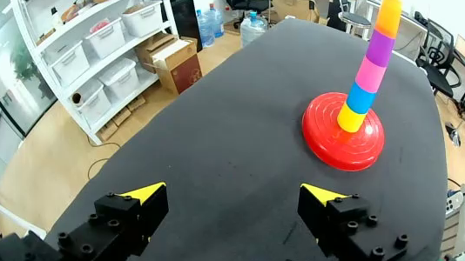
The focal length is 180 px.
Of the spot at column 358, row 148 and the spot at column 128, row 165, the spot at column 128, row 165 is lower.
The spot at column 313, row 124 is 2.5 cm above the tabletop.
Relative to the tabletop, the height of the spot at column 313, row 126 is 2.4 cm.
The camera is 26.3 cm above the tabletop.
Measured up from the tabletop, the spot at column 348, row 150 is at 2.3 cm.
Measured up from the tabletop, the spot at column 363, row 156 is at 2.1 cm.
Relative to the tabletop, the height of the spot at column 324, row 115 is 2.5 cm.
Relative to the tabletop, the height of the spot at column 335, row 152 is 2.2 cm.
